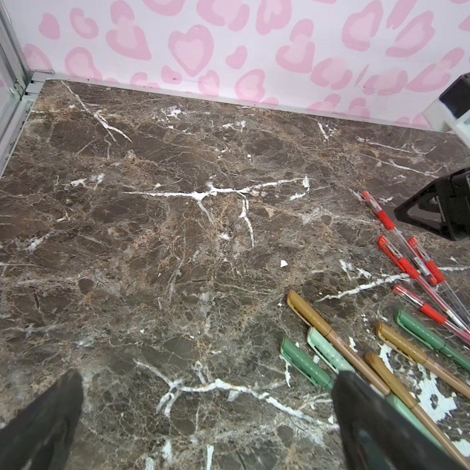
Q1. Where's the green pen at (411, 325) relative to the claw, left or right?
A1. right

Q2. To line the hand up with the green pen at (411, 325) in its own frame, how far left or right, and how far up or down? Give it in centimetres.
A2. right 24.4 / down 14.6

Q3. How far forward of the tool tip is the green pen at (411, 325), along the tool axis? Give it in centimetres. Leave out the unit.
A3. 17.3

